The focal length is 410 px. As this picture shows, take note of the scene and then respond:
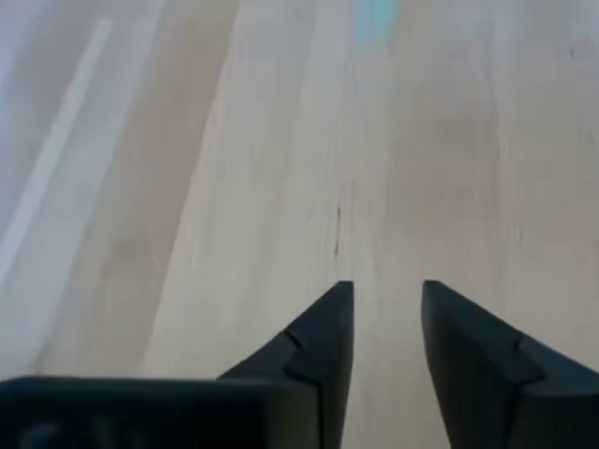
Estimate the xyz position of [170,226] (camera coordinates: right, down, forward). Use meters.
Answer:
(-0.059, 0.001, 0.193)

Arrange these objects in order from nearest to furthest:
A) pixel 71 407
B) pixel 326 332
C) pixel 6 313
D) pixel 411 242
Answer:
pixel 71 407 → pixel 326 332 → pixel 411 242 → pixel 6 313

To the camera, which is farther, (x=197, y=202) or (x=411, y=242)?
(x=197, y=202)

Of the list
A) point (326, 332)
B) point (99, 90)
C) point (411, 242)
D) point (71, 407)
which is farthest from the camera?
point (99, 90)

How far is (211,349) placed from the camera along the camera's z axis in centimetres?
16.5

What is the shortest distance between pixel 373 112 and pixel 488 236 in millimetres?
80

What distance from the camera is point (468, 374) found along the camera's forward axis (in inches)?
2.71

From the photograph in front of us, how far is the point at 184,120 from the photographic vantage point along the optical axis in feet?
0.715

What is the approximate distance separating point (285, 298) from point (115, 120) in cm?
14.3

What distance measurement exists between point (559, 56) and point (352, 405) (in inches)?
7.23

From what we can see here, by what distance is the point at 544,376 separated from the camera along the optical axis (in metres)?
0.055

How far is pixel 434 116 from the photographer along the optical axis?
7.24 inches

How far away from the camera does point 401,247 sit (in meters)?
0.163

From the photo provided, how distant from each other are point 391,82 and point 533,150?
0.074 m

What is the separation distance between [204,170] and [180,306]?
0.218 ft

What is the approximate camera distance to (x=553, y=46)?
18.4cm

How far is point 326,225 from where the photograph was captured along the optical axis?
175 mm

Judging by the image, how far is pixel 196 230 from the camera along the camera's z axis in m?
0.189

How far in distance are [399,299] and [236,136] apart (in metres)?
0.114

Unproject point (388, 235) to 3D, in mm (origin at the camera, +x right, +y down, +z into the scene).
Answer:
(38, 4, 167)

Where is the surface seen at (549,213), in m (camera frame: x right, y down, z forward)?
(0.101, -0.004, 0.154)

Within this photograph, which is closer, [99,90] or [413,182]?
[413,182]

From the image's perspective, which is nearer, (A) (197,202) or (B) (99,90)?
(A) (197,202)
